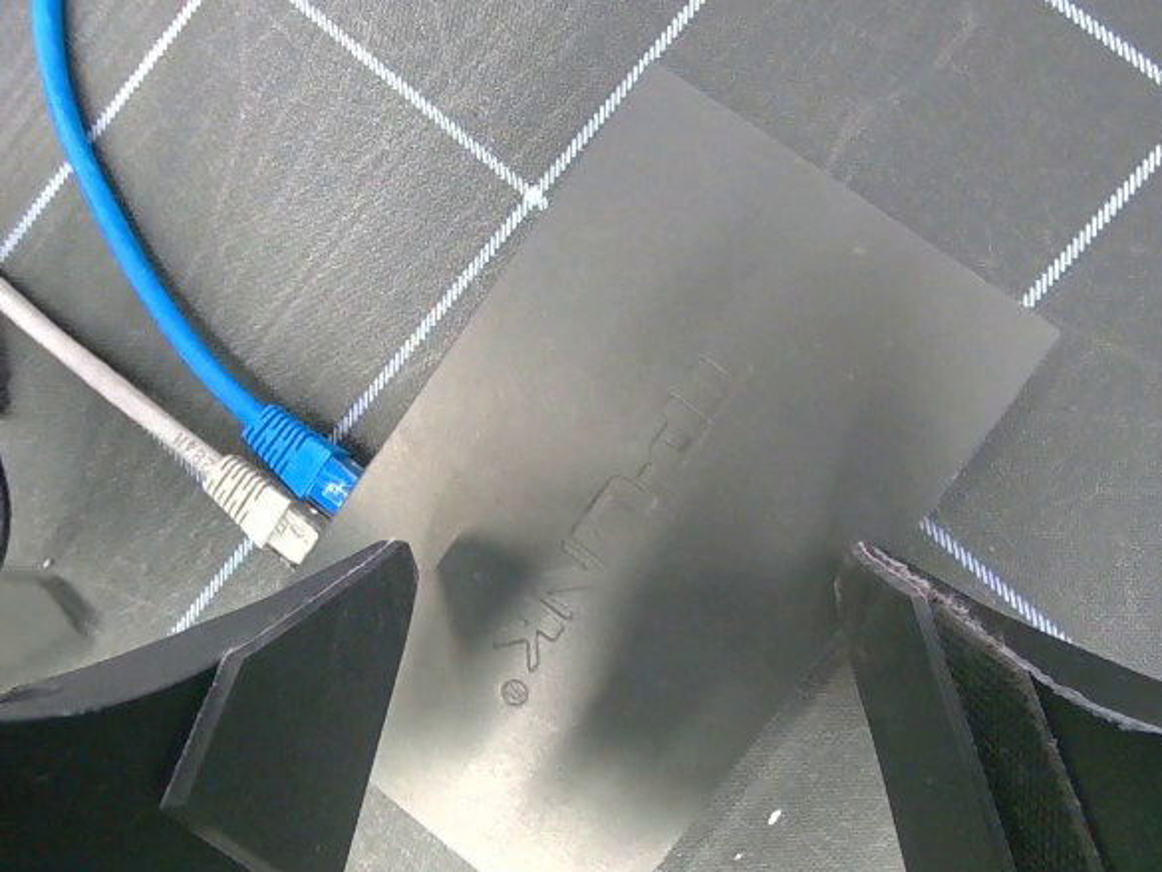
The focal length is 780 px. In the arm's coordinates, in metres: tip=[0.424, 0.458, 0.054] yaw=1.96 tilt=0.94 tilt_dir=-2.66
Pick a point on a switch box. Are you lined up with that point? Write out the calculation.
Switch box: pixel (696, 497)
Spot straight below the gripper: (629, 567)
Gap right in the image ≈ 0.013 m
Gap up in the image ≈ 0.014 m
Image right, in the arm's axes = (cos(yaw), sin(yaw)) = (cos(1.96), sin(1.96)) = (-0.379, 0.925)
Image up, in the arm's axes = (-sin(yaw), cos(yaw)) = (-0.925, -0.379)
Move = gap right × image right + gap up × image up = 0.013 × (-0.379, 0.925) + 0.014 × (-0.925, -0.379) = (-0.018, 0.007) m
New position = tip + move = (0.424, 0.458) + (-0.018, 0.007) = (0.406, 0.465) m
Length of the move = √((-0.018)² + 0.007²) = 0.019 m
Lined up (within 0.02 m)? 0.019 < 0.02, so yes
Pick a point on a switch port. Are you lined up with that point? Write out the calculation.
Switch port: pixel (364, 471)
Spot straight below the gripper: (629, 567)
Gap right in the image ≈ -0.057 m
Gap up in the image ≈ 0.019 m
Image right, in the arm's axes = (cos(yaw), sin(yaw)) = (cos(1.96), sin(1.96)) = (-0.379, 0.925)
Image up, in the arm's axes = (-sin(yaw), cos(yaw)) = (-0.925, -0.379)
Move = gap right × image right + gap up × image up = -0.057 × (-0.379, 0.925) + 0.019 × (-0.925, -0.379) = (0.004, -0.060) m
New position = tip + move = (0.424, 0.458) + (0.004, -0.060) = (0.428, 0.398) m
Length of the move = √(0.004² + (-0.060)²) = 0.060 m
Lined up (within 0.02 m)? 0.060 ≥ 0.02, so no
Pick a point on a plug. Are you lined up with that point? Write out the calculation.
Plug: pixel (302, 455)
Spot straight below the gripper: (629, 567)
Gap right in the image ≈ -0.077 m
Gap up in the image ≈ 0.024 m
Image right, in the arm's axes = (cos(yaw), sin(yaw)) = (cos(1.96), sin(1.96)) = (-0.379, 0.925)
Image up, in the arm's axes = (-sin(yaw), cos(yaw)) = (-0.925, -0.379)
Move = gap right × image right + gap up × image up = -0.077 × (-0.379, 0.925) + 0.024 × (-0.925, -0.379) = (0.007, -0.080) m
New position = tip + move = (0.424, 0.458) + (0.007, -0.080) = (0.431, 0.378) m
Length of the move = √(0.007² + (-0.080)²) = 0.080 m
Lined up (within 0.02 m)? 0.080 ≥ 0.02, so no
